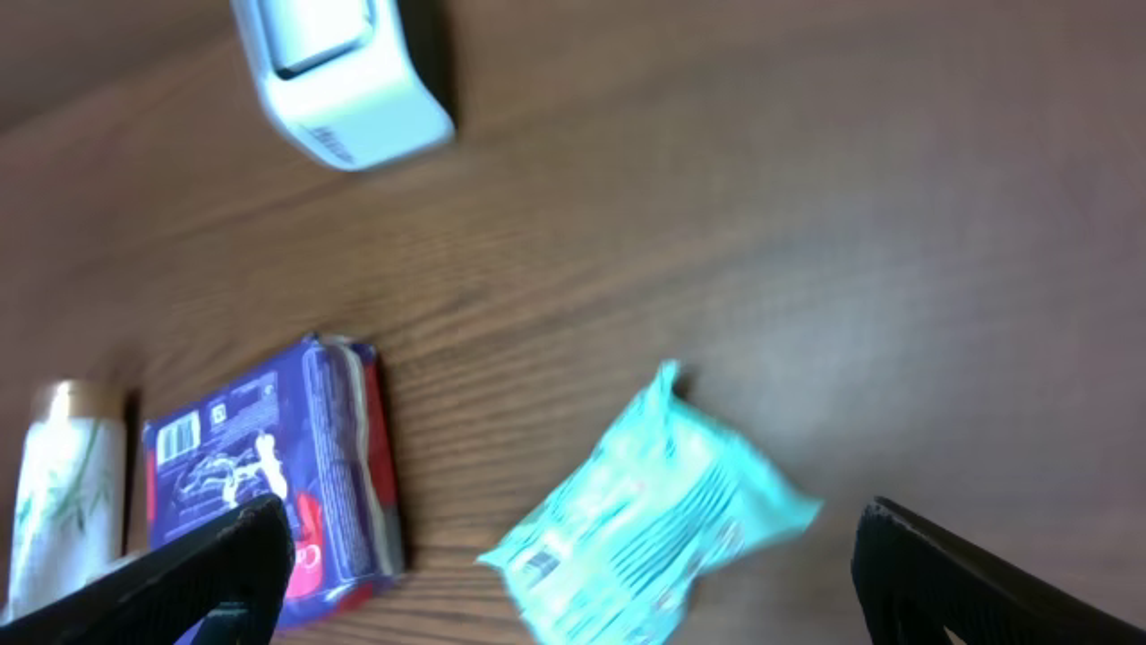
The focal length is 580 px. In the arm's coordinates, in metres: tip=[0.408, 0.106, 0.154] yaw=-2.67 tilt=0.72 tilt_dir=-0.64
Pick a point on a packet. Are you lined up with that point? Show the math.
Packet: pixel (283, 436)
Spot straight below the gripper: (708, 478)
Offset right in the image ≈ -0.186 m
Offset up in the image ≈ 0.015 m
Image right, in the arm's axes = (cos(yaw), sin(yaw)) = (cos(-2.67), sin(-2.67)) = (-0.891, -0.454)
Image up, in the arm's axes = (-sin(yaw), cos(yaw)) = (0.454, -0.891)
Move = offset right · image right + offset up · image up = -0.186 · (-0.891, -0.454) + 0.015 · (0.454, -0.891) = (0.173, 0.071) m
Target = tip + move = (0.408, 0.106) + (0.173, 0.071) = (0.581, 0.177) m
Length of the move = √(0.173² + 0.071²) = 0.187 m
Lined up (within 0.02 m)? 0.187 ≥ 0.02, so no
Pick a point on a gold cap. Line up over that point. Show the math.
Gold cap: pixel (68, 400)
Spot straight below the gripper: (708, 478)
Offset right in the image ≈ -0.395 m
Offset up in the image ≈ 0.035 m
Image right, in the arm's axes = (cos(yaw), sin(yaw)) = (cos(-2.67), sin(-2.67)) = (-0.891, -0.454)
Image up, in the arm's axes = (-sin(yaw), cos(yaw)) = (0.454, -0.891)
Move = offset right · image right + offset up · image up = -0.395 · (-0.891, -0.454) + 0.035 · (0.454, -0.891) = (0.368, 0.148) m
Target = tip + move = (0.408, 0.106) + (0.368, 0.148) = (0.776, 0.254) m
Length of the move = √(0.368² + 0.148²) = 0.397 m
Lined up already (within 0.02 m)? 0.397 ≥ 0.02, so no
